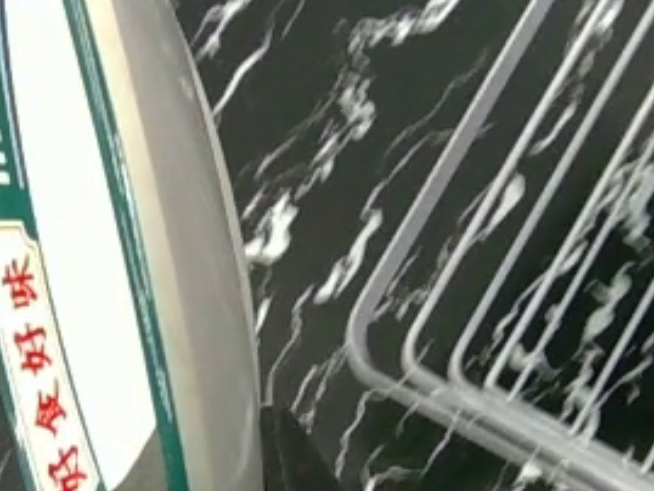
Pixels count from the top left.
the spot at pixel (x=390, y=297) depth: 47.2 cm
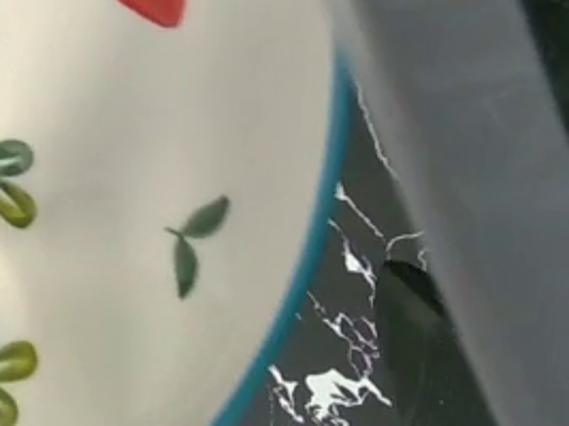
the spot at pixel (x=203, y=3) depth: 14.0 cm
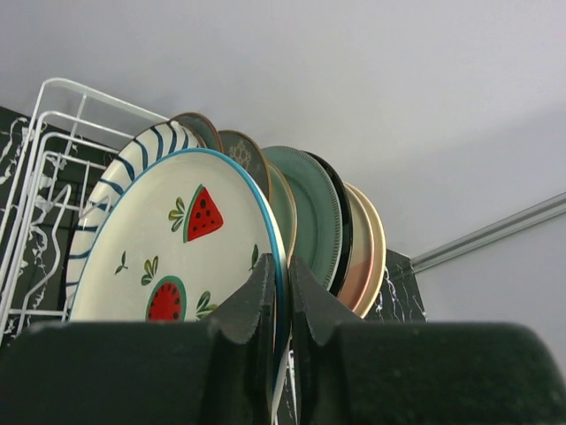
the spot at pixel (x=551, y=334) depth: 58.9 cm
